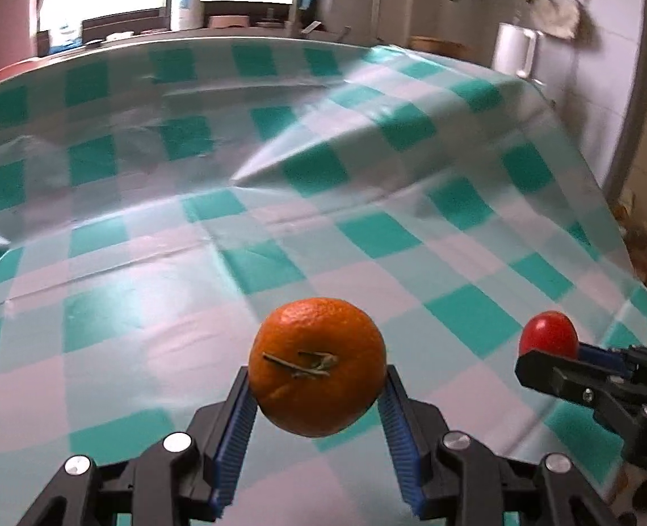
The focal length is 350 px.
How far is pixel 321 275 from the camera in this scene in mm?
246

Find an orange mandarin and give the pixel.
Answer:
(317, 364)

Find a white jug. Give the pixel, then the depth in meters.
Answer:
(514, 49), 0.830 meters

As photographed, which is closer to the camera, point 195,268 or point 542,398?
point 542,398

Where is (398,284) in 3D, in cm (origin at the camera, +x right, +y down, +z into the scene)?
(5.3, 1.5, 24.5)

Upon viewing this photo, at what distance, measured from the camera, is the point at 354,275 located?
24.9cm

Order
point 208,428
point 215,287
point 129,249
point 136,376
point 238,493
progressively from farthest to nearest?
1. point 129,249
2. point 215,287
3. point 136,376
4. point 238,493
5. point 208,428

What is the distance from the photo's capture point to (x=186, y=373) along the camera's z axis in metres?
0.166

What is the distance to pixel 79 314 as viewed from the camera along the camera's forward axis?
0.621 feet

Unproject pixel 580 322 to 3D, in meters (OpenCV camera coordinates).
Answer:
(0.211, 0.044, 0.228)

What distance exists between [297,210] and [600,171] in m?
1.219

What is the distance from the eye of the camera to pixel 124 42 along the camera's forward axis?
711 millimetres

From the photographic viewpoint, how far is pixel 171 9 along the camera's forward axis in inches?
30.42

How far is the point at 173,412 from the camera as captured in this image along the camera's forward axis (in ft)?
0.478

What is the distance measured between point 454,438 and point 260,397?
0.182 ft

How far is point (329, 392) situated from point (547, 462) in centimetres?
6.1

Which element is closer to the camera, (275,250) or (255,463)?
(255,463)

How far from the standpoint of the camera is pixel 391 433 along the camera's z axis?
0.093 m

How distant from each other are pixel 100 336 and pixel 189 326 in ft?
0.192

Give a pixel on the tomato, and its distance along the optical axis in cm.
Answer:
[547,333], 13.5 cm
